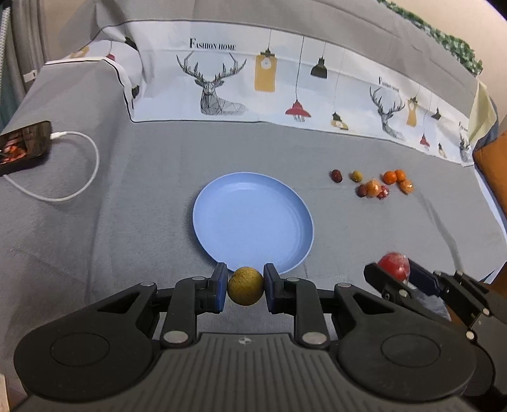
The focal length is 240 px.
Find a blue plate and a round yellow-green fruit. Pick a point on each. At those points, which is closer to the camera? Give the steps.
Blue plate: at (250, 219), depth ≈ 39.2 cm
Round yellow-green fruit: at (245, 286), depth ≈ 12.1 cm
Comparison: 12.1 < 39.2
Answer: round yellow-green fruit
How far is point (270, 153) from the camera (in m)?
0.51
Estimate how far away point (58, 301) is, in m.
0.18
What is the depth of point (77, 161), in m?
0.25
